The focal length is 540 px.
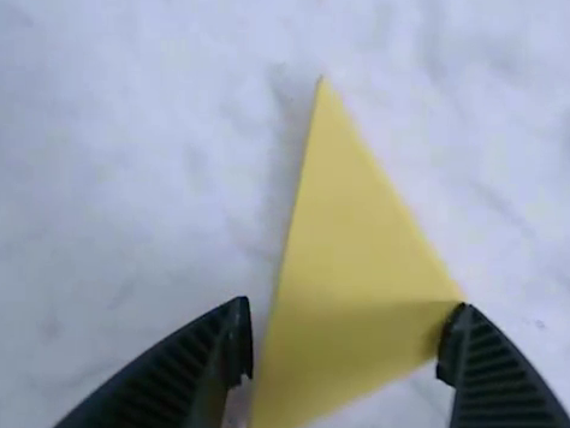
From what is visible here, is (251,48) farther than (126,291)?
No

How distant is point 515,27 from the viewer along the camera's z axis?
107 millimetres

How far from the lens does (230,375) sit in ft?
0.38

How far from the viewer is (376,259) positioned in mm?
121

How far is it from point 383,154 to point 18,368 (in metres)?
0.13

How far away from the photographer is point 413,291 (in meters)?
0.12

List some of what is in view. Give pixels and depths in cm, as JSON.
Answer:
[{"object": "yellow triangle", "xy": [354, 262], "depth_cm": 12.2}]

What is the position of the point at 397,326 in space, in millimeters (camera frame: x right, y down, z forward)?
(26, 26, 125)

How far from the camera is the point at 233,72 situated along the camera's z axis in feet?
0.40

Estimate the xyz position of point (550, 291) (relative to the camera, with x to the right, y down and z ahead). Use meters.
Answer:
(0.060, 0.017, 0.125)

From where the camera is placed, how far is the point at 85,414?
0.290ft

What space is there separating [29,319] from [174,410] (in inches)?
3.57

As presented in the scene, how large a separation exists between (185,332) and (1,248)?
0.08 metres

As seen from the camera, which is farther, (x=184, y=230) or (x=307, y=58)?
(x=184, y=230)

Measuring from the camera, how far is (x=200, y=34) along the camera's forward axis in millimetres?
119

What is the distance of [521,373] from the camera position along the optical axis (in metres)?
0.10

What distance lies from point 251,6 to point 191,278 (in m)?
0.07
